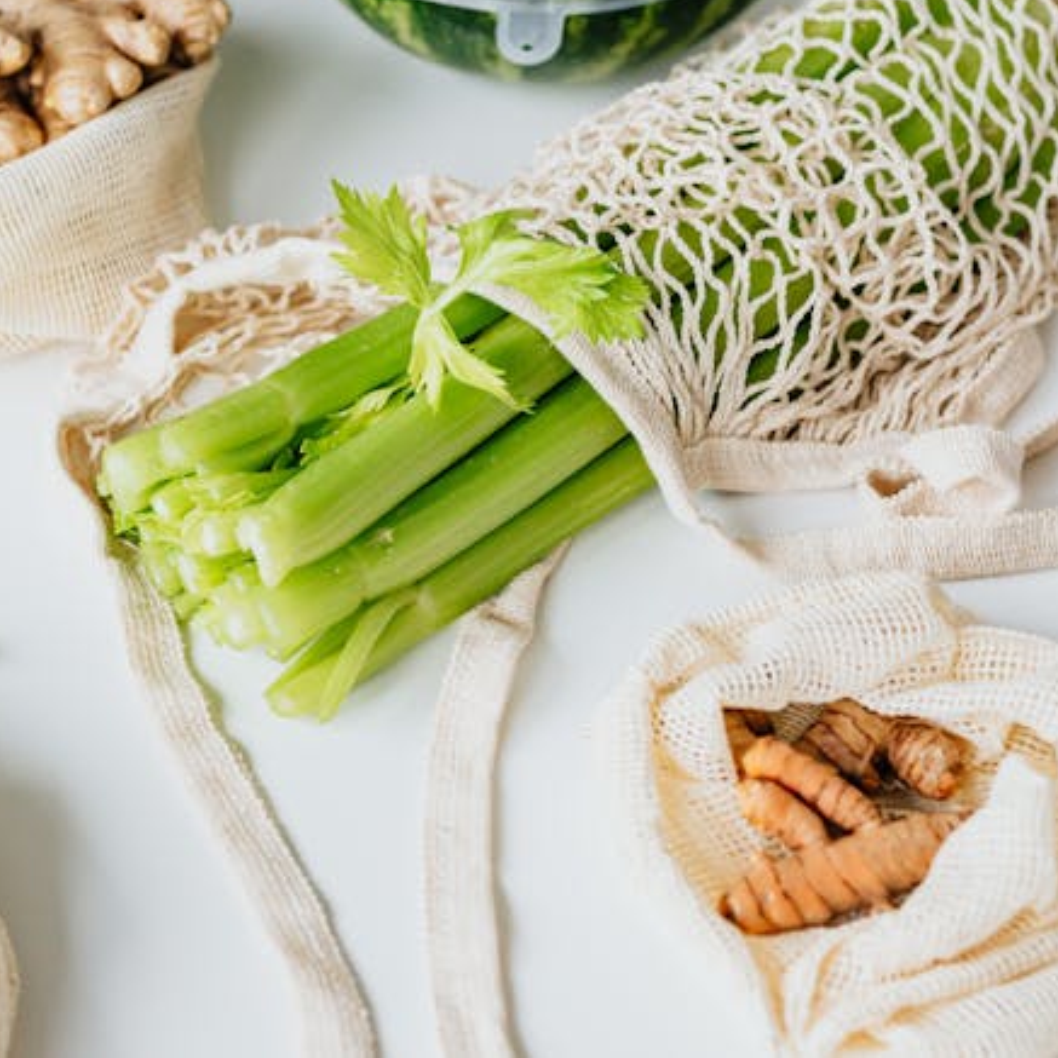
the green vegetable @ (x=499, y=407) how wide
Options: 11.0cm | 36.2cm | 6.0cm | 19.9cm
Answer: 11.0cm
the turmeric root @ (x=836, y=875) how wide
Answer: 1.9cm.
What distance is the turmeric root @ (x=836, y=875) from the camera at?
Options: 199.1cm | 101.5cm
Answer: 101.5cm
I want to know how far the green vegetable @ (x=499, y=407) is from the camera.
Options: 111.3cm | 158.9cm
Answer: 111.3cm
